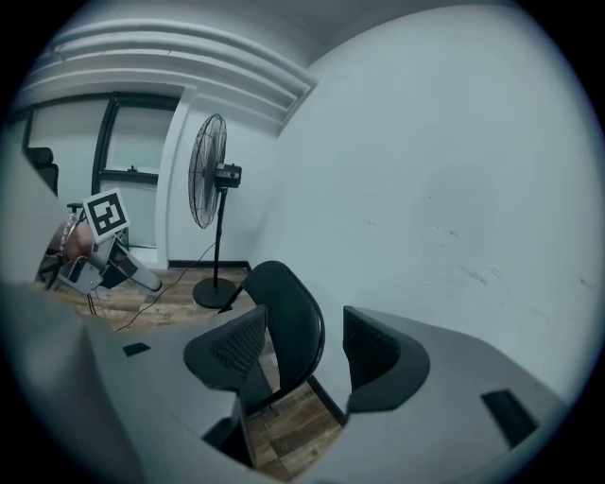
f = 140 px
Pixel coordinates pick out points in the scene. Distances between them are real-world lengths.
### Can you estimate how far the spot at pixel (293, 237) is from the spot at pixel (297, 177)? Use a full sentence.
The spot at pixel (293, 237) lies at a distance from the spot at pixel (297, 177) of about 43.0 cm.

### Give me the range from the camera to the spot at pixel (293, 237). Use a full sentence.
The spot at pixel (293, 237) is at a depth of 93.9 cm.

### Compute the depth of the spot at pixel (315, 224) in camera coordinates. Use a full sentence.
The spot at pixel (315, 224) sits 77.7 cm from the camera.

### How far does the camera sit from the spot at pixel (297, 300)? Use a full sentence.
The camera is separated from the spot at pixel (297, 300) by 38.5 cm.

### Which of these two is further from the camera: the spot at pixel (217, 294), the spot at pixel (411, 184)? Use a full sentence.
Of the spot at pixel (217, 294) and the spot at pixel (411, 184), the more remote from the camera is the spot at pixel (217, 294).

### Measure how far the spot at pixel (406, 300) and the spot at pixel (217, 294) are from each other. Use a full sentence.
The direct distance between the spot at pixel (406, 300) and the spot at pixel (217, 294) works out to 136.1 cm.

